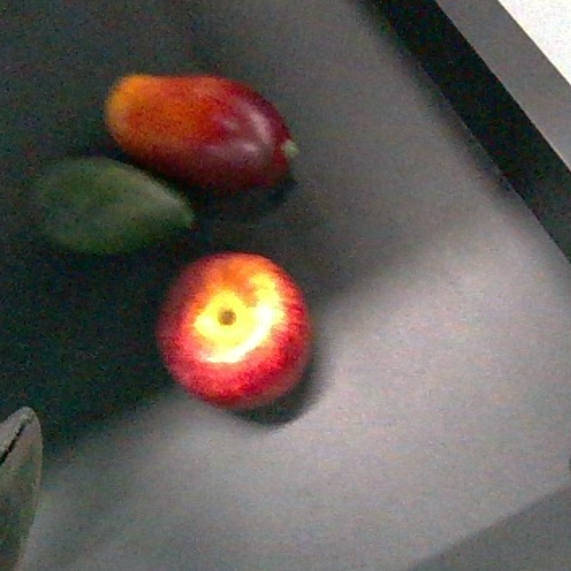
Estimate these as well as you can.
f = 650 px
Input: Planning a pinch grasp on the mango @ (198, 128): how wide is it in mm? Answer in a sentence.
Output: Side to side, the width of the mango @ (198, 128) is about 66 millimeters.
Input: So how far away from us is the apple @ (232, 329) in this picture in mm? Answer in a sentence.
Output: In this image, the depth of the apple @ (232, 329) is roughly 309 millimeters.
Input: What is the true length of the mango @ (198, 128), not its size in pixels in mm? Answer in a sentence.
Output: Along its longest axis, the mango @ (198, 128) measures 108 millimeters.
Input: How far does the dark table @ (447, 380) lie from the point of view of this shot in mm? Answer in a sentence.
Output: In camera coordinates, the dark table @ (447, 380) has a depth of 334 millimeters.
Input: Tell me how far it is between the mango @ (198, 128) and the dark table @ (447, 380). I need it in mm. Answer in a sentence.
Output: The distance from the mango @ (198, 128) to the dark table @ (447, 380) is 189 millimeters.
